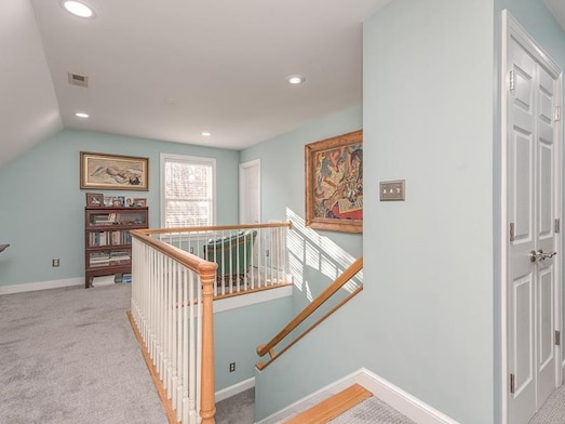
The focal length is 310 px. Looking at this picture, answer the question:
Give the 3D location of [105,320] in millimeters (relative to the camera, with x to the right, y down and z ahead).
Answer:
(-1843, 1132, 3333)

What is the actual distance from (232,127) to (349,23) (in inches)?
112

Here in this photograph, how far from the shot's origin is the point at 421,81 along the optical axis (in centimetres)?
163

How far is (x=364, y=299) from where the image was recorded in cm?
197

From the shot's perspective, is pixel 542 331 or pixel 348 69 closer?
pixel 542 331

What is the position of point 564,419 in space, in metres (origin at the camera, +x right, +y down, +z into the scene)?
(1.51, 1.11, 1.62)

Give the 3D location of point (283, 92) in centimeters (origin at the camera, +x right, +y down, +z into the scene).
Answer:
(2, -127, 329)

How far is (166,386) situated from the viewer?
1970 millimetres

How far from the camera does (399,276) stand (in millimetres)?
1744

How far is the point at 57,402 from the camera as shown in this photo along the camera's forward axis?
197 centimetres

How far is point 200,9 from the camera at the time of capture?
1902 millimetres

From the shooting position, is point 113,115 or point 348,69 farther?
point 113,115

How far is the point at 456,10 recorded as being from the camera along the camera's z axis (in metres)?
1.48

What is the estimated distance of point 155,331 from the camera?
2.31 m

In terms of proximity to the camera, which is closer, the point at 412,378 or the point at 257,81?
the point at 412,378

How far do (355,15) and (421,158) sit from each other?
1041 millimetres

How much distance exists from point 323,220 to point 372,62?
254cm

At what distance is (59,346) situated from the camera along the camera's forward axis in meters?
2.73

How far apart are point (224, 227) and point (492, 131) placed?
3342mm

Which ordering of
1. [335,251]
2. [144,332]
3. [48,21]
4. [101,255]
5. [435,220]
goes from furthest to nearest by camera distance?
[101,255], [335,251], [144,332], [48,21], [435,220]

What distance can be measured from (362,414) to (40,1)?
2.99m

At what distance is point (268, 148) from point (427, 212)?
13.5 feet

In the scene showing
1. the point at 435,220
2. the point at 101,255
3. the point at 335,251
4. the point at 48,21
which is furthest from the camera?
the point at 101,255
